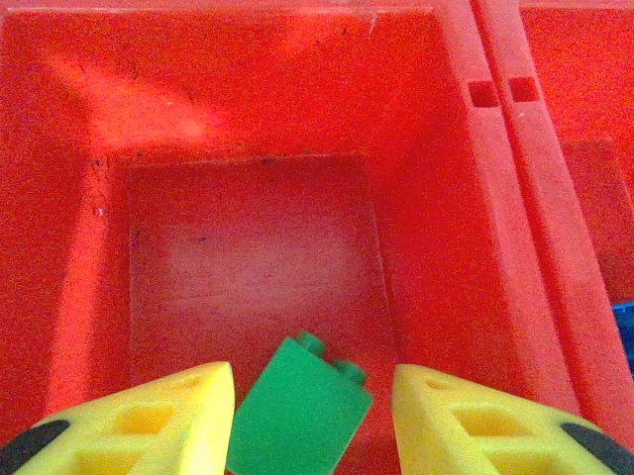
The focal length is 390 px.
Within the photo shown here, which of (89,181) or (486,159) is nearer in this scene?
(486,159)

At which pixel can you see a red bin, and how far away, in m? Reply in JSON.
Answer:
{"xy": [426, 198], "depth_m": 0.115}

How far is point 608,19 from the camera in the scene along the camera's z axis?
108mm

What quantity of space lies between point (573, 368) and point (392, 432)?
0.081 meters

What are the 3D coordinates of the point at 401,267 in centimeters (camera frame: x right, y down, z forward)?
(3.3, 1.0, 14.1)

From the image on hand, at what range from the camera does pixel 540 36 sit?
0.360 feet

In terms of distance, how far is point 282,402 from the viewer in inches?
4.37

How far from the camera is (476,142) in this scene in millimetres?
88

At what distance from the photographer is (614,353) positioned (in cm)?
7.8

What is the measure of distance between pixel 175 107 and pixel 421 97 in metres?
0.074

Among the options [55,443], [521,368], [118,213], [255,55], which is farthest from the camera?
[118,213]

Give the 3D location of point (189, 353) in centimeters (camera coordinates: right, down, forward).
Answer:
(-4.4, 4.1, 14.0)

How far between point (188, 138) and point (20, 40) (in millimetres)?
57

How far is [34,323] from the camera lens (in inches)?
3.56

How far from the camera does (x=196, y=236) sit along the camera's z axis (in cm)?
15.2

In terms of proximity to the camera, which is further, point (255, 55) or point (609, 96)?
point (609, 96)

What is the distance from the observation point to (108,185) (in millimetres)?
134
